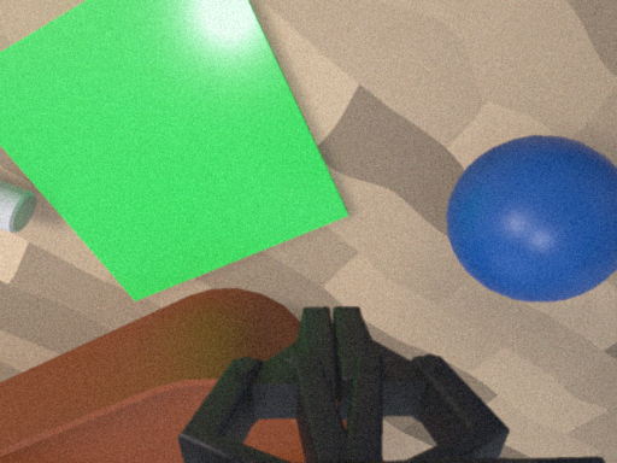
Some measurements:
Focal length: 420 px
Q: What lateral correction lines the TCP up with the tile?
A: 5.8 centimetres to the left.
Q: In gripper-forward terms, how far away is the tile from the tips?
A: About 5.9 centimetres.
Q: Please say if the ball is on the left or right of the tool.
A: Right.
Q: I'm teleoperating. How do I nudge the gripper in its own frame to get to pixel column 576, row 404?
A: 14.8 centimetres to the right, then 11.9 centimetres down, then 5.7 centimetres forward.
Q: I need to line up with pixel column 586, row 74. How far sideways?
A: 9.3 centimetres to the right.
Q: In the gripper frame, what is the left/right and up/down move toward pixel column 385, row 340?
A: 3.4 centimetres to the right, then 6.8 centimetres down.
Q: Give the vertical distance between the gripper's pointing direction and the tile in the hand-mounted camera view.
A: 3.9 centimetres up.
